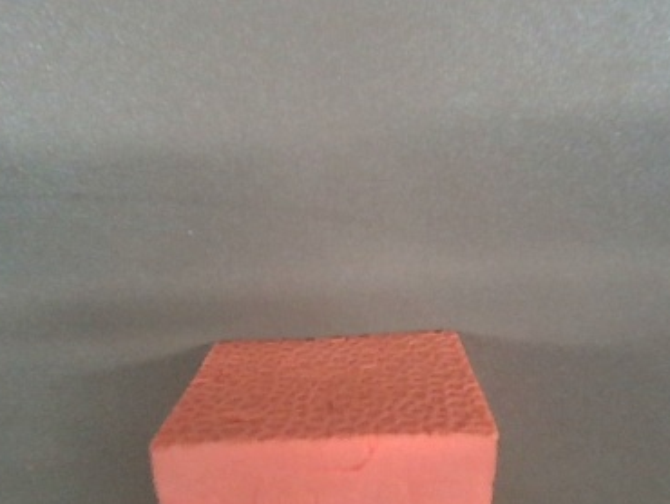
Work out how far the orange block at <325, 443> is from the camera's viewpoint. I need it in cm. Answer in a sentence.
From where the picture was taken, the orange block at <325, 443> is about 11.8 cm away.
Check the photo: how much farther is the spot at <133, 457> than the spot at <335, 472> (cm)? Answer in a sentence.
Taking the spot at <335, 472> as the reference, the spot at <133, 457> is farther away by 5.8 cm.
Find the depth of the spot at <533, 207>. I need it in cm. Answer in a sentence.
Seen from the camera, the spot at <533, 207> lies at a depth of 16.3 cm.
camera to the spot at <473, 365> distance pls
I need it in cm. Answer in a sentence.
The z-distance from the camera to the spot at <473, 365> is 17.0 cm.
